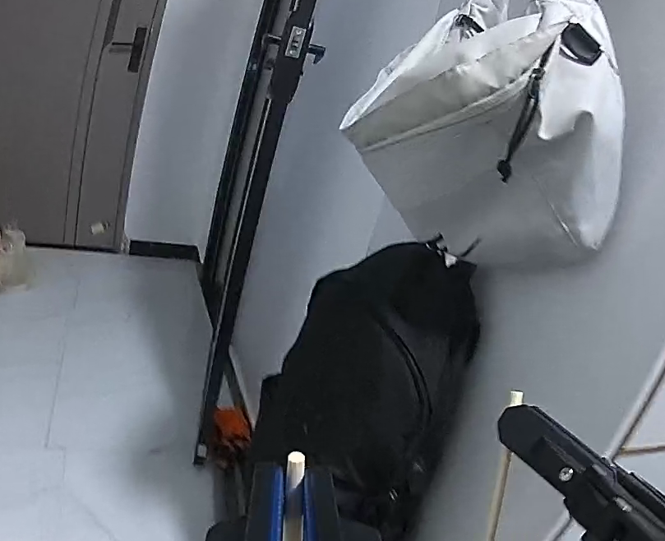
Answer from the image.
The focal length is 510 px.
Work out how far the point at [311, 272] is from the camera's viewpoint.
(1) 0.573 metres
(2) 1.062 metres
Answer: 2
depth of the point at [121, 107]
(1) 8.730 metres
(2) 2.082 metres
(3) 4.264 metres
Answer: 2
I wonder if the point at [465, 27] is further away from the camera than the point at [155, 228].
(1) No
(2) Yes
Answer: 1
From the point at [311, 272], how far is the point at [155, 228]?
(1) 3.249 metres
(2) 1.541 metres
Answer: 2
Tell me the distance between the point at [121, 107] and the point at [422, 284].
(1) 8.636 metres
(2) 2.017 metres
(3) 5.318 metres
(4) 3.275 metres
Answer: 2
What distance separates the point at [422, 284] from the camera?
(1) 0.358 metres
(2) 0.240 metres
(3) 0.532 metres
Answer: 3
